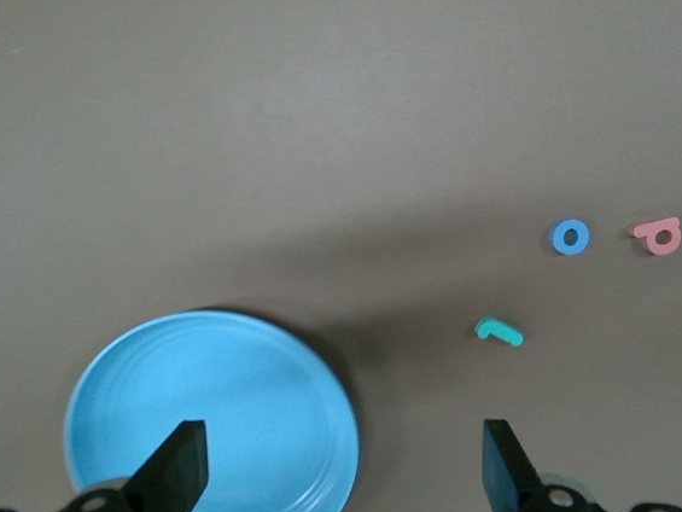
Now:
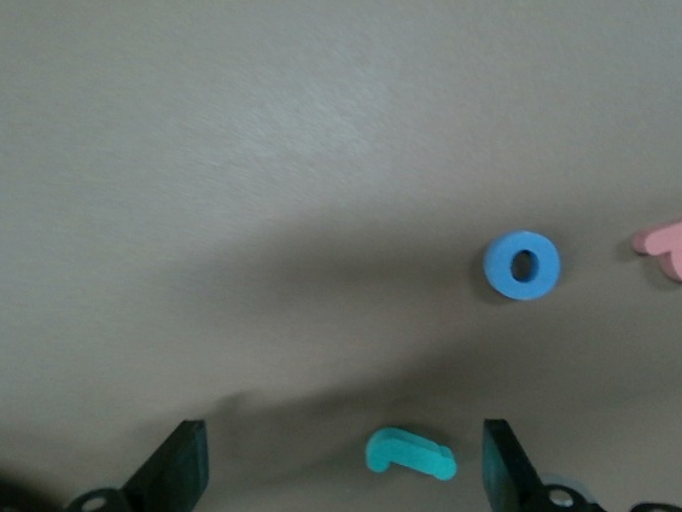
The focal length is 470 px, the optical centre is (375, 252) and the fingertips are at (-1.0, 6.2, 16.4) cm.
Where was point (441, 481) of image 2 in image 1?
[515, 346]
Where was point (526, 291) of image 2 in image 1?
[570, 250]
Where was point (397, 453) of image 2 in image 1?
[493, 329]
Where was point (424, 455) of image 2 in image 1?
[506, 332]
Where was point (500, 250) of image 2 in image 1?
[559, 228]
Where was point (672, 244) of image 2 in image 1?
[648, 232]
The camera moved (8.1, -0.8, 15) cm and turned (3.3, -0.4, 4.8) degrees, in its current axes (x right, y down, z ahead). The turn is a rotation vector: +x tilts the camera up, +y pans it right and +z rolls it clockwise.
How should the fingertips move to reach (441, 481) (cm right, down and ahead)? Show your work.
In image 1: (515, 346)
Lens distortion: small
Corrected for the turn = (515, 346) rotated by (-3.3, 0.4, -4.8) degrees = (529, 362)
Parallax in y = 362 - 481 = -119 px
Pixels from centre = 362 - 252 = 110 px
Depth = (focal length * move down - pixels from centre * move ahead) / parallax = (470 * (-0.8) - 110 * 15) / (-119) = (-376 - 1650) / (-119) = -2026 / (-119) = 17.0 cm
Right of the camera = (x - centre x) * depth / focal length = (441 - 375) * 17.0 / 470 = 2.4 cm
Down from the camera = (y - centre y) * depth / focal length = (481 - 252) * 17.0 / 470 = 8.3 cm
From the fingertips = (right, down, depth) - fingertips = (2.4, 8.3, 17.0) - (-1.0, 6.2, 16.4) = (3.4, 2.1, 0.6) cm
Would the fingertips close on that exact spot? no
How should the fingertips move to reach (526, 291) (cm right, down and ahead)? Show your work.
In image 1: (570, 250)
Lens distortion: small
Corrected for the turn = (570, 250) rotated by (-3.3, 0.4, -4.8) degrees = (574, 261)
Parallax in x = 574 - 526 = 48 px
Pixels from centre = 574 - 375 = 199 px
Depth = (focal length * move right - pixels from centre * move ahead) / parallax = (470 * 8.1 - 199 * 15) / 48 = (3807 - 2985) / 48 = 822 / 48 = 17.1 cm
Right of the camera = (x - centre x) * depth / focal length = (526 - 375) * 17.1 / 470 = 5.5 cm
Down from the camera = (y - centre y) * depth / focal length = (291 - 252) * 17.1 / 470 = 1.4 cm
From the fingertips = (right, down, depth) - fingertips = (5.5, 1.4, 17.1) - (-1.0, 6.2, 16.4) = (6.5, -4.8, 0.7) cm
Would the fingertips close on that exact spot? no
